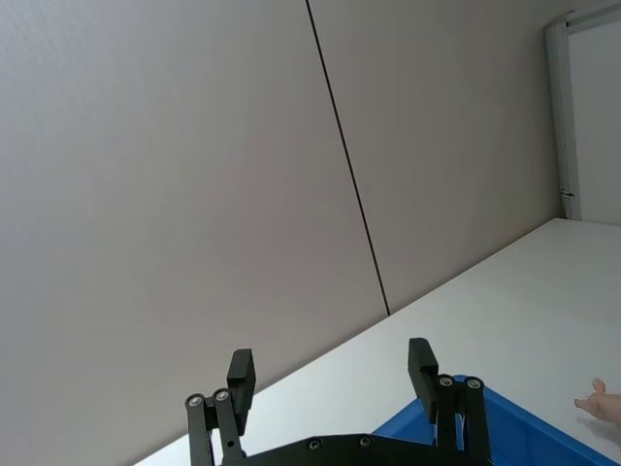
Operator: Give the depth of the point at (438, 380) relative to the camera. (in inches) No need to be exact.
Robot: Somewhere near 6in.
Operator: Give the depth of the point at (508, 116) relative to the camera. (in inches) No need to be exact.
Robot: Somewhere near 26in.
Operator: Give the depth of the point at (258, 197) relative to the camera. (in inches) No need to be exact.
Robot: Somewhere near 19in.
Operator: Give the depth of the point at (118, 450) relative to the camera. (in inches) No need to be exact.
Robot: Somewhere near 18in.
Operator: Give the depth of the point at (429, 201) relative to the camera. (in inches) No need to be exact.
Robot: Somewhere near 24in.
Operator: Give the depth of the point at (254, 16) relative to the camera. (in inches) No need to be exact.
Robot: Somewhere near 18in.
